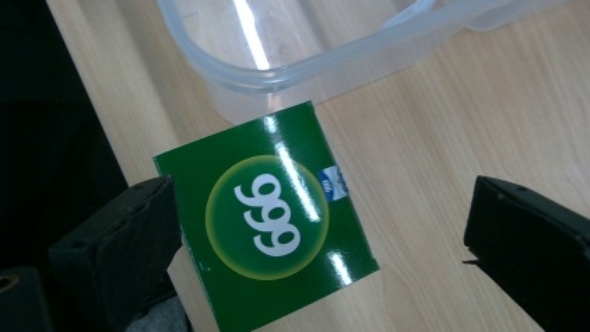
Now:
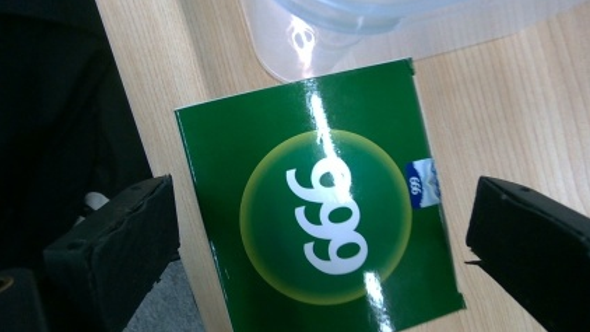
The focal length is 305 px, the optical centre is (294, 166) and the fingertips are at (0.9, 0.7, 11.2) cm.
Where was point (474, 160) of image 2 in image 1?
[400, 165]
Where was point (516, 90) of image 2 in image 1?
[422, 107]
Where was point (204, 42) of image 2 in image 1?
[172, 103]
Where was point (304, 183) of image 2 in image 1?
[247, 194]
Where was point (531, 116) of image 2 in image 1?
[439, 125]
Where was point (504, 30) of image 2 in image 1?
[403, 63]
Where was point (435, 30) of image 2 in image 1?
[349, 71]
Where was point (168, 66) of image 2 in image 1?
[145, 125]
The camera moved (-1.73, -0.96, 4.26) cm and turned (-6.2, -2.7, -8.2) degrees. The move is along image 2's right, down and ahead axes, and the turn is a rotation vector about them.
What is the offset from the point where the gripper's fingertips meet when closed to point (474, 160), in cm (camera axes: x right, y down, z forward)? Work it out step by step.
Match in image 1: (400, 165)
Lens distortion: small
With the camera's turn undone = (400, 165) rotated by (6.2, 2.7, 8.2) degrees = (418, 148)
Parallax in x = 418 − 474 = -56 px
Pixels from centre = 418 − 294 = 124 px
Depth = (focal length × move right − pixels from centre × move ahead) ÷ parallax = (305 × (-1.73) − 124 × 4.26) ÷ (-56) = (-527.65 − 528.24) ÷ (-56) = -1055.89 ÷ (-56) = 18.9 cm
Right of the camera = (x − centre x) × depth ÷ focal length = (474 − 294) × 18.9 ÷ 305 = 11.2 cm
Down from the camera = (y − centre y) × depth ÷ focal length = (160 − 166) × 18.9 ÷ 305 = -0.4 cm
From the fingertips = (right, down, depth) − fingertips = (11.2, -0.4, 18.9) − (0.9, 0.7, 11.2) = (10.3, -1.1, 7.7) cm
Would the fingertips close on that exact spot? no
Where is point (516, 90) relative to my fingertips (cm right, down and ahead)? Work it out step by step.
Match in image 1: (422, 107)
Lens distortion: small
With the camera's turn undone = (422, 107) rotated by (6.2, 2.7, 8.2) degrees = (453, 91)
Parallax in x = 453 − 516 = -63 px
Pixels from centre = 453 − 294 = 159 px
Depth = (focal length × move right − pixels from centre × move ahead) ÷ parallax = (305 × (-1.73) − 159 × 4.26) ÷ (-63) = (-527.65 − 677.34) ÷ (-63) = -1204.99 ÷ (-63) = 19.1 cm
Right of the camera ≈ 14.1 cm
Down from the camera ≈ -4.8 cm
From the fingertips = (right, down, depth) − fingertips = (14.1, -4.8, 19.1) − (0.9, 0.7, 11.2) = (13.2, -5.5, 7.9) cm
Would the fingertips close on that exact spot? no
